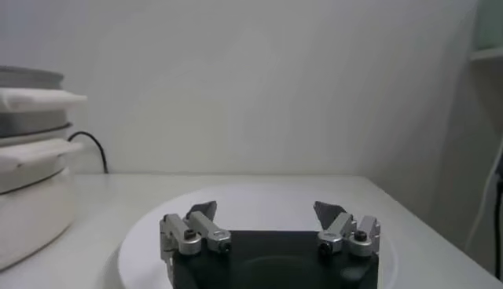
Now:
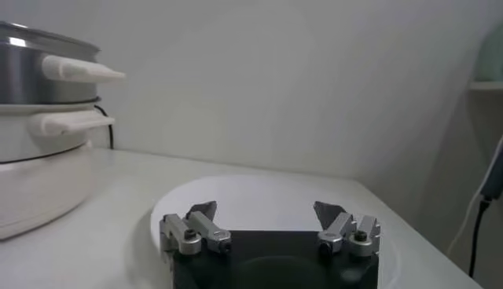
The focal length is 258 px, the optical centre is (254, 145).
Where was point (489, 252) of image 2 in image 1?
out of view
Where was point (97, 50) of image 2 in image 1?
[61, 77]
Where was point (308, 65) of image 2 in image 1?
[291, 62]
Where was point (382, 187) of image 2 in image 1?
[389, 178]
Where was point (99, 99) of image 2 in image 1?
[70, 125]
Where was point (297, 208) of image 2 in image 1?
[291, 213]
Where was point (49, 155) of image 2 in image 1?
[12, 190]
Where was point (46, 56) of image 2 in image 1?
out of view
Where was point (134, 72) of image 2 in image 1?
[117, 94]
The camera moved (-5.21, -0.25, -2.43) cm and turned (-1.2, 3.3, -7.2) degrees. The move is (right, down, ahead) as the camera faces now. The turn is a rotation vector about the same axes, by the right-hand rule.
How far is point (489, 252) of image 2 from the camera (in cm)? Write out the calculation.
In image 1: out of view, so can't triangulate
Estimated depth ≈ 61.3 cm
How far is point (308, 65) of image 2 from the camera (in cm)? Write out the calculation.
In image 1: (291, 62)
Lens distortion: small
Corrected for the turn = (291, 62) rotated by (1.2, -3.3, 7.2) degrees = (287, 61)
Shift in x = 287 − 308 = -21 px
Pixels from centre = 287 − 254 = 33 px
Depth = (focal length × move right − pixels from centre × move ahead) ÷ shift = (258 × (-5.21) − 33 × (-2.43)) ÷ (-21) = (-1344.18 − (-80.19)) ÷ (-21) = -1263.99 ÷ (-21) = 60.2 cm
